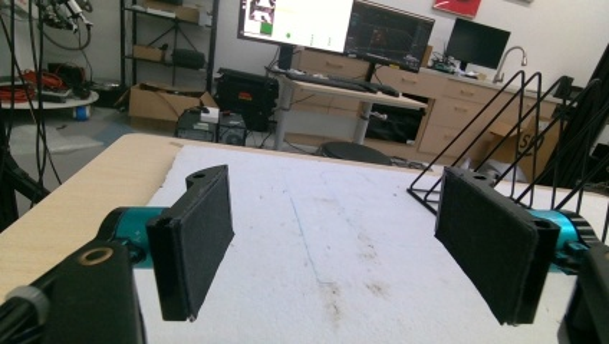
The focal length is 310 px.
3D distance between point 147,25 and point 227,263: 3.30 metres
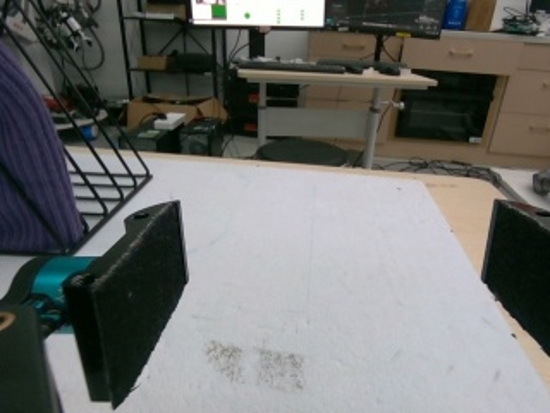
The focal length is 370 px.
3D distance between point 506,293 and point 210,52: 3.42 metres
